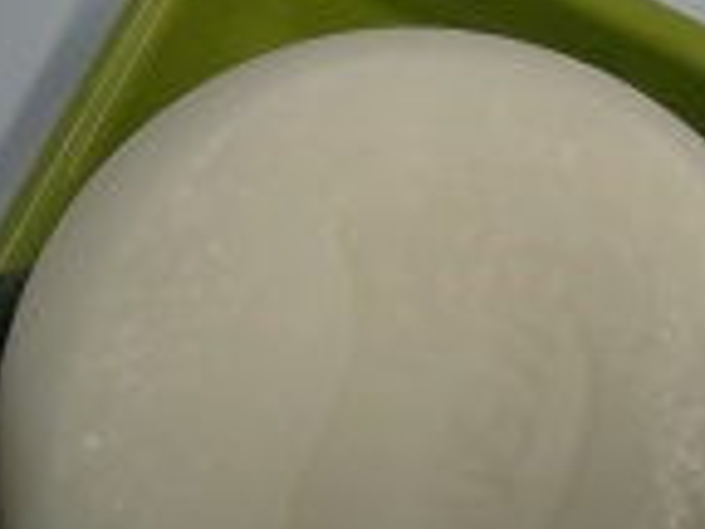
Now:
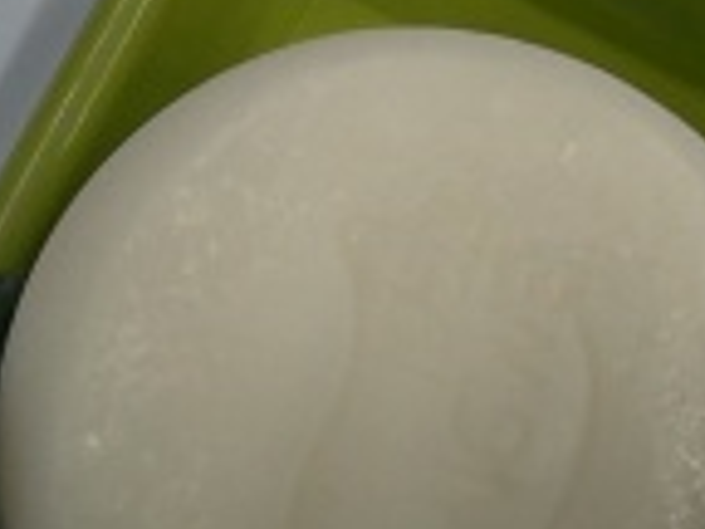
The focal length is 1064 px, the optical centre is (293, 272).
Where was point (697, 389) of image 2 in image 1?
moved
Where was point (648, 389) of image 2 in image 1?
moved
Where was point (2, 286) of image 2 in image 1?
on the gripper
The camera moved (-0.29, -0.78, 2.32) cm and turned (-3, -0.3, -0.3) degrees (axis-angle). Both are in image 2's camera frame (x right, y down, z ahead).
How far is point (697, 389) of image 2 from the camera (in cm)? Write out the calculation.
Same point in image 1: it moved, so can't triangulate
Depth: about 7.3 cm
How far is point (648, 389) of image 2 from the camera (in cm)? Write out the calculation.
Same point in image 1: it moved, so can't triangulate
Depth: about 7.3 cm
